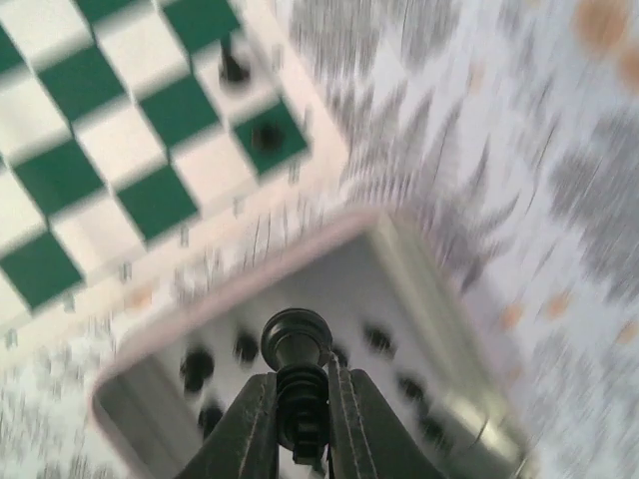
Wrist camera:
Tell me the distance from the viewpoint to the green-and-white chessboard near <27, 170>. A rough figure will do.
22 centimeters
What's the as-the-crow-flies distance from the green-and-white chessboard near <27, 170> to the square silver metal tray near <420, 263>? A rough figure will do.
23 centimeters
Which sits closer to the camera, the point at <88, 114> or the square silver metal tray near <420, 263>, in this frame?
the point at <88, 114>
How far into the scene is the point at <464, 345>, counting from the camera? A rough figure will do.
28 centimeters
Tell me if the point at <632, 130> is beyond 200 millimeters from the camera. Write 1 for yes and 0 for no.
1
